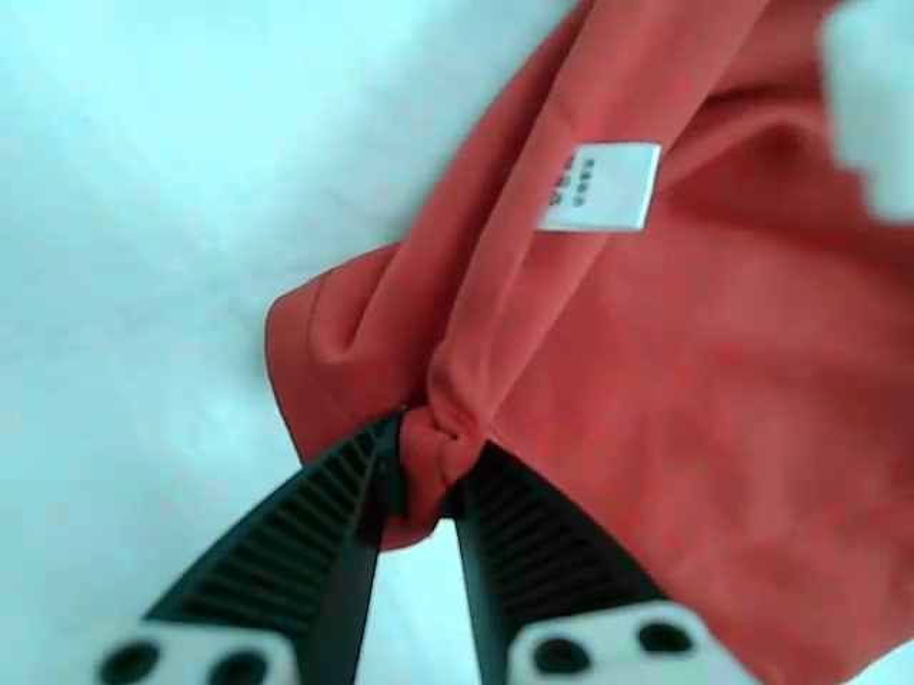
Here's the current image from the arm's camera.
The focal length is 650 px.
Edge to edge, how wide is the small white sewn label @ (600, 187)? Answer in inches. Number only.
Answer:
0.7
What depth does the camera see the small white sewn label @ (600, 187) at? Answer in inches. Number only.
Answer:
5.0
